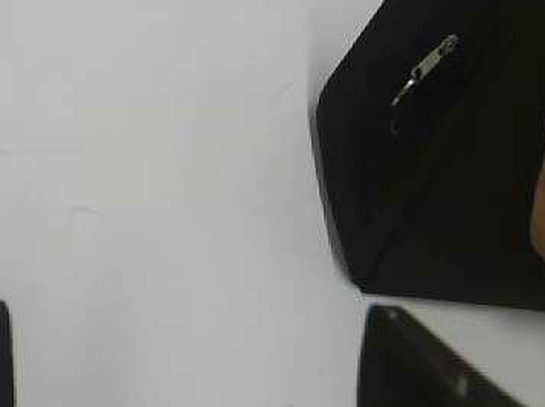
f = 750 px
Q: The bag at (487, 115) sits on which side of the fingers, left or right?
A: Easy: right.
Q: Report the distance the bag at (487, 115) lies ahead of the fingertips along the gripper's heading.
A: The bag at (487, 115): 206 millimetres.
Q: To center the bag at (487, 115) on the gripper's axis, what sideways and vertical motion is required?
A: It's 129 millimetres to the right and 22 millimetres down.
